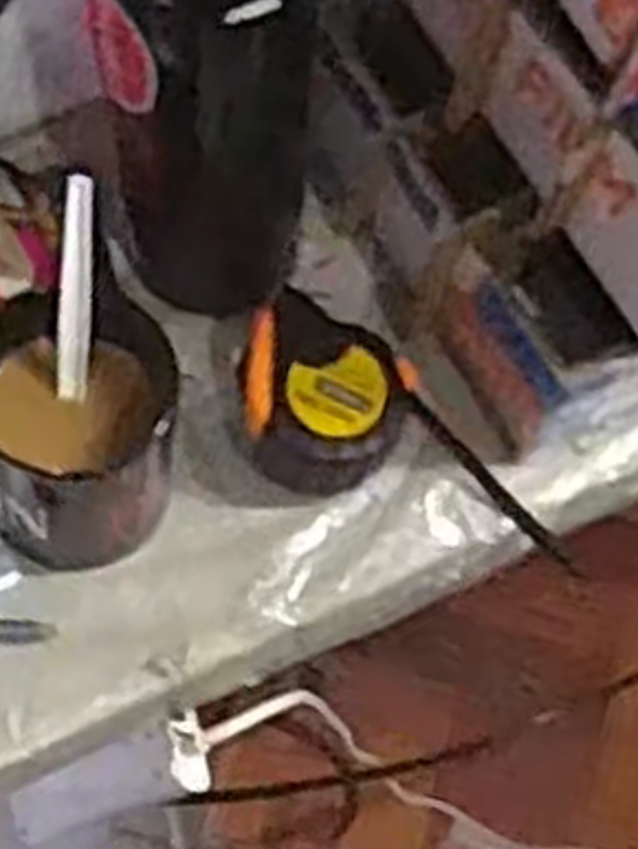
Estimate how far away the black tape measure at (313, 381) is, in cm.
65.3
